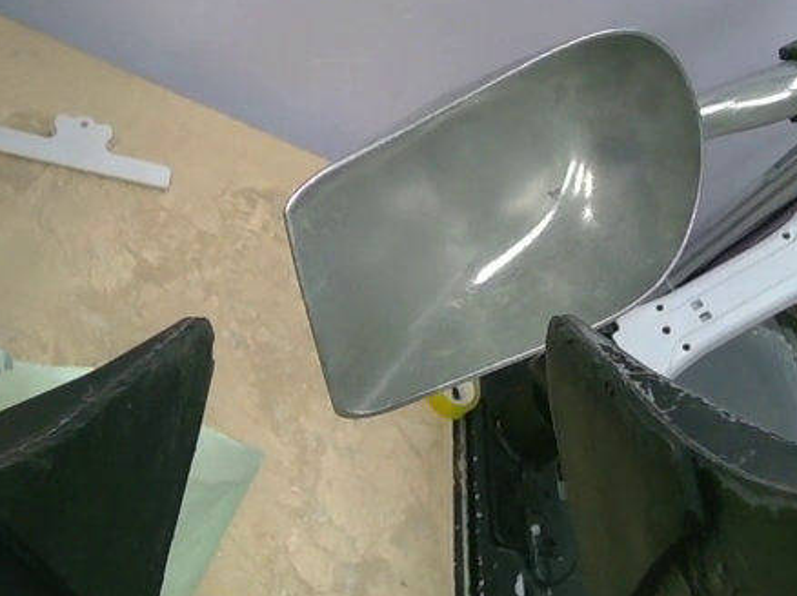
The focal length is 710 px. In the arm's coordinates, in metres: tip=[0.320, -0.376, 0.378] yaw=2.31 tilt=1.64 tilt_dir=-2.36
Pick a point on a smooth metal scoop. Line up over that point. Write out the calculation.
Smooth metal scoop: at (535, 198)
Going straight down, the gripper lands at: (366, 345)
Gap right in the image: about 0.044 m
Gap up in the image: about 0.059 m
Image right, in the arm's axes = (cos(yaw), sin(yaw)) = (cos(2.31), sin(2.31)) = (-0.674, 0.739)
Image up, in the arm's axes = (-sin(yaw), cos(yaw)) = (-0.739, -0.674)
Move = gap right * image right + gap up * image up = 0.044 * (-0.674, 0.739) + 0.059 * (-0.739, -0.674) = (-0.073, -0.007) m
Goal = tip + move = (0.320, -0.376) + (-0.073, -0.007) = (0.247, -0.383) m
Length of the move = sqrt((-0.073)^2 + (-0.007)^2) = 0.073 m
Lined up already (within 0.02 m)? 0.073 >= 0.02, so no
